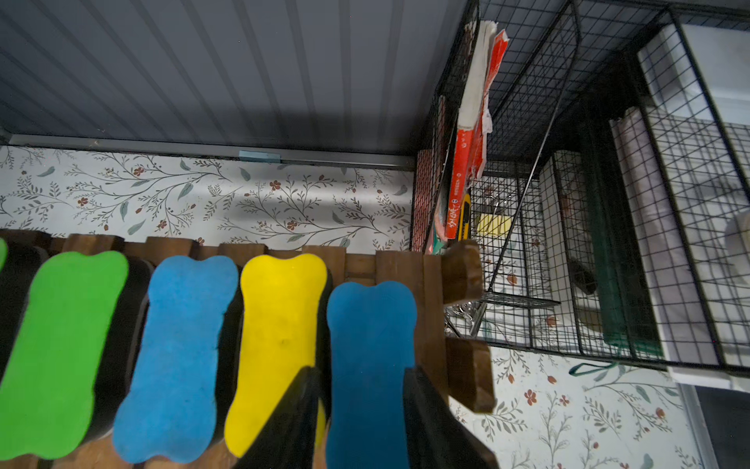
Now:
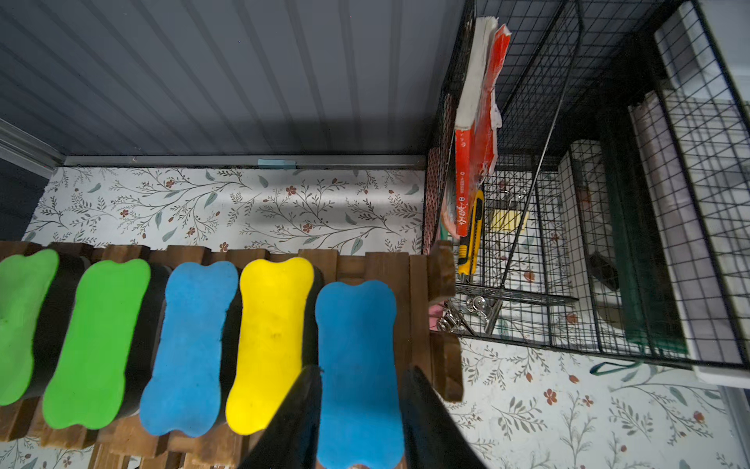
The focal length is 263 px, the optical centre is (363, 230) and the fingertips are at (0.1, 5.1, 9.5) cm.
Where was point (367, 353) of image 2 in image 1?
[386, 361]
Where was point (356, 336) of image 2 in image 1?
[373, 342]
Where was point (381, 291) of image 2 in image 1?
[400, 293]
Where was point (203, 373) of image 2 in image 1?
[194, 387]
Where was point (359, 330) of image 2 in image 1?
[376, 335]
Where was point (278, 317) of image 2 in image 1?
[287, 320]
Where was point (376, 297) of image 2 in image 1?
[394, 300]
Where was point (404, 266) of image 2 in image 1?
[417, 266]
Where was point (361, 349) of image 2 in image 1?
[379, 357]
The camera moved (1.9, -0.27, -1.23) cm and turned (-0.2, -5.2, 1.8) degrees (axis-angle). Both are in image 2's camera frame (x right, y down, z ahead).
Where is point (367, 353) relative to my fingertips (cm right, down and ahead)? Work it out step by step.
Match in image 1: (386, 361)
Lens distortion: small
Corrected for the turn = (386, 361) rotated by (0.2, 5.2, -1.8) degrees = (414, 360)
Parallax in x = 414 - 367 = 47 px
Pixels from centre = 414 - 363 = 51 px
Depth = (focal length * move right - pixels from centre * move ahead) / parallax = (263 * 1.9 - 51 * (-1.23)) / 47 = (499.7 - (-62.73)) / 47 = 562.43 / 47 = 12.0 cm
Right of the camera ≈ 0.2 cm
Down from the camera ≈ 5.3 cm
From the fingertips = (right, down, depth) - fingertips = (0.2, 5.3, 12.0) - (0.1, 5.1, 9.5) = (0.1, 0.2, 2.5) cm
Would closing now pinch that exact spot? no
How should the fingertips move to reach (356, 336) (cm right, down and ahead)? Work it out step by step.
Match in image 1: (373, 342)
Lens distortion: small
Corrected for the turn = (373, 342) rotated by (0.2, 5.2, -1.8) degrees = (401, 341)
Parallax in x = 401 - 356 = 45 px
Pixels from centre = 401 - 363 = 38 px
Depth = (focal length * move right - pixels from centre * move ahead) / parallax = (263 * 1.9 - 38 * (-1.23)) / 45 = (499.7 - (-46.74)) / 45 = 546.44 / 45 = 12.1 cm
Right of the camera ≈ -0.3 cm
Down from the camera ≈ 4.6 cm
From the fingertips = (right, down, depth) - fingertips = (-0.3, 4.6, 12.1) - (0.1, 5.1, 9.5) = (-0.4, -0.5, 2.6) cm
Would closing now pinch that exact spot? no
